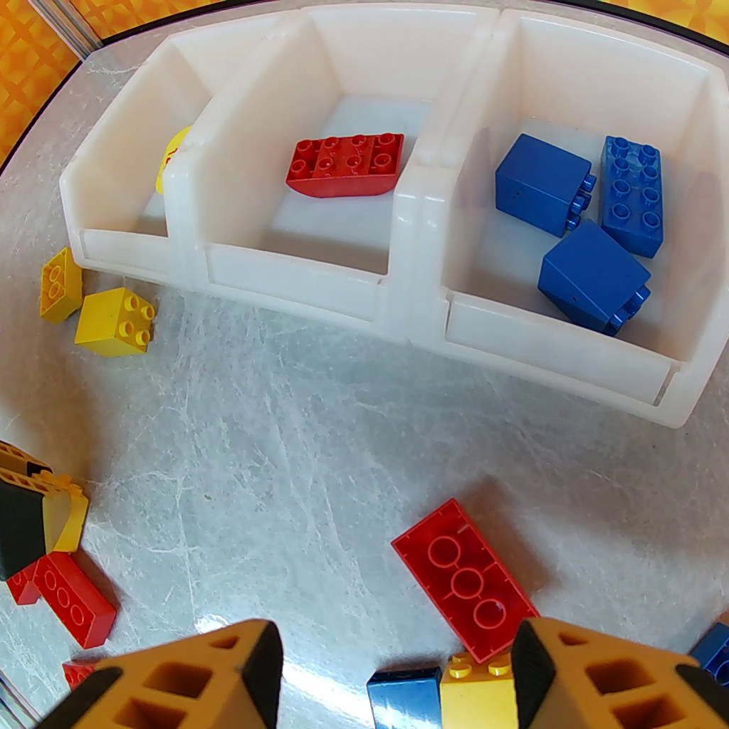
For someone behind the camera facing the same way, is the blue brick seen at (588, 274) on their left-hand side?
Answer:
no
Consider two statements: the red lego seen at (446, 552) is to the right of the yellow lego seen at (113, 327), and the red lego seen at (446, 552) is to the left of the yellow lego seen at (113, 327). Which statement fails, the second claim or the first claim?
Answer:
the second claim
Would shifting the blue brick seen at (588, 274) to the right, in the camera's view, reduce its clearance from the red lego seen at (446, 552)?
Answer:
no
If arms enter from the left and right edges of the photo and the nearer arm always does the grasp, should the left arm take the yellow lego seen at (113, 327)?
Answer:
yes
